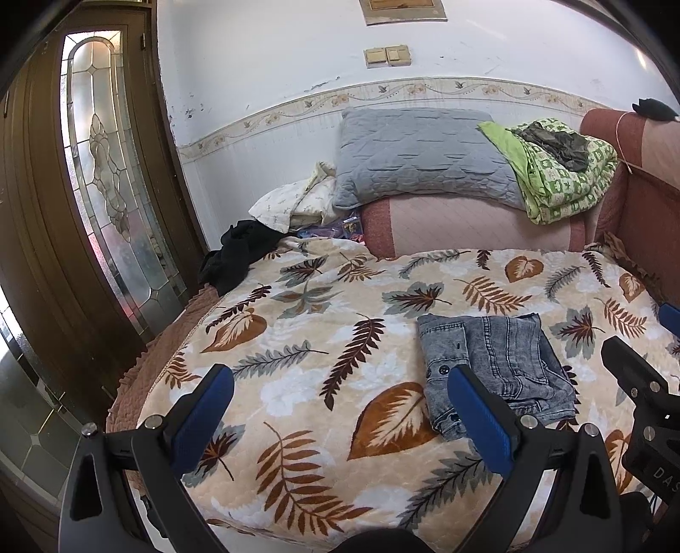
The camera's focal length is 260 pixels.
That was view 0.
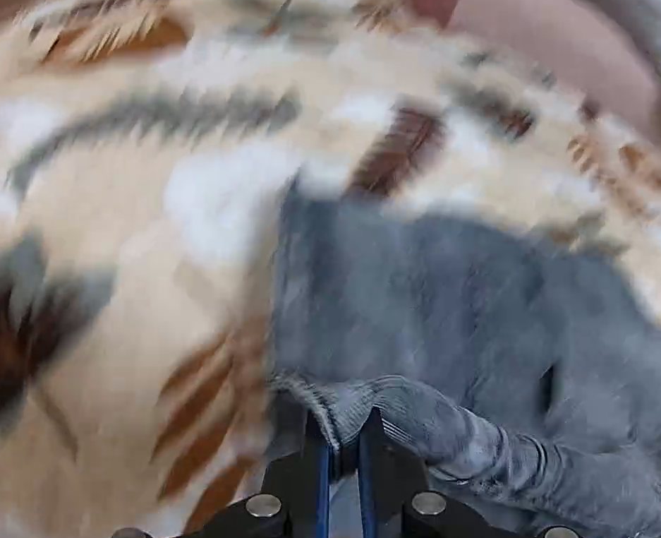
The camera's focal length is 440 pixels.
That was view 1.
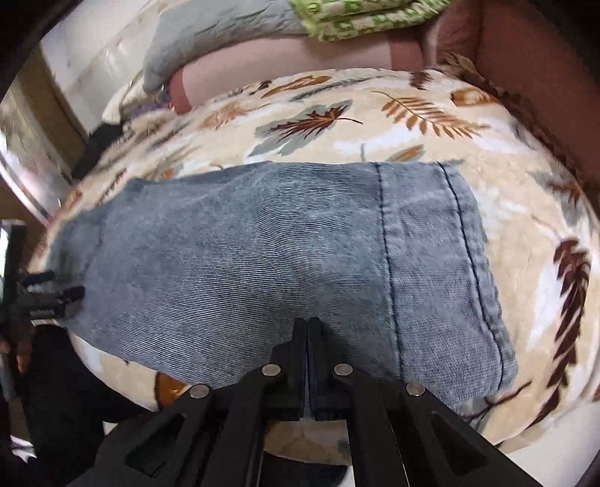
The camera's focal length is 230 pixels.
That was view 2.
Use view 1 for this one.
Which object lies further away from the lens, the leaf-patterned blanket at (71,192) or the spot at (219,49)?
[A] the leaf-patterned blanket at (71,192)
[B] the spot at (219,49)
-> [B]
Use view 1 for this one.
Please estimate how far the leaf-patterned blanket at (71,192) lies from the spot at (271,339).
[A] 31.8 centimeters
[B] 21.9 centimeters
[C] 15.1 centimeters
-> [C]
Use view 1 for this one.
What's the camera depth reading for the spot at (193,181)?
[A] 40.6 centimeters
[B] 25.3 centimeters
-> [B]
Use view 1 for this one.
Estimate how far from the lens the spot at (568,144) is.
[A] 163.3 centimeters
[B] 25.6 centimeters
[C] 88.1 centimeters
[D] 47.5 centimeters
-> [D]
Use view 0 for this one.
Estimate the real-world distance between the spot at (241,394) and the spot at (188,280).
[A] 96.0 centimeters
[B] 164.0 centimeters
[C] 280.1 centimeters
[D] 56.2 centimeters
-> [A]
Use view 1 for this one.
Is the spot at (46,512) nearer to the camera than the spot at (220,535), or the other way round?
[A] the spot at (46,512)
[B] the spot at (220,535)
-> [B]
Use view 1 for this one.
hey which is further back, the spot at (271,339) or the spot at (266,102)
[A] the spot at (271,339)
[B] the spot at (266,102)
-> [B]
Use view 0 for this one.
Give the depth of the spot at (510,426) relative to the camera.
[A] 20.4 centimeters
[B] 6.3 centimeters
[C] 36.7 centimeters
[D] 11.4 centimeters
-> [B]
